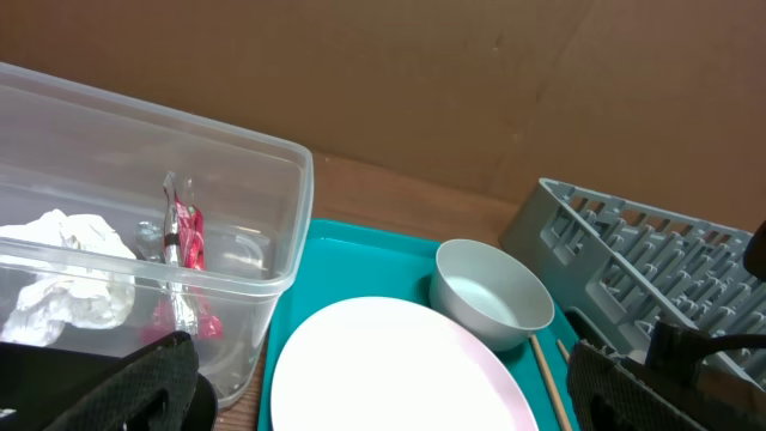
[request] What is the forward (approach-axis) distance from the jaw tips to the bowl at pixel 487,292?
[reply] 264 mm
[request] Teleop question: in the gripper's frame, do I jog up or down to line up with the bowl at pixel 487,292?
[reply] down
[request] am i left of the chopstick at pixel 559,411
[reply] yep
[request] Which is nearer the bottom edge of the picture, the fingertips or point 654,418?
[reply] point 654,418
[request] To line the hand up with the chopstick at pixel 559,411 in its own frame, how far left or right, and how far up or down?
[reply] right by 143 mm; down by 208 mm
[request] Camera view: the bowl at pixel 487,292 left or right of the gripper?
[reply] right
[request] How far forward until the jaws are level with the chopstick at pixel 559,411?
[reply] 142 mm
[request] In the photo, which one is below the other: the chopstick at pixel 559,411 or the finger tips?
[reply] the chopstick at pixel 559,411
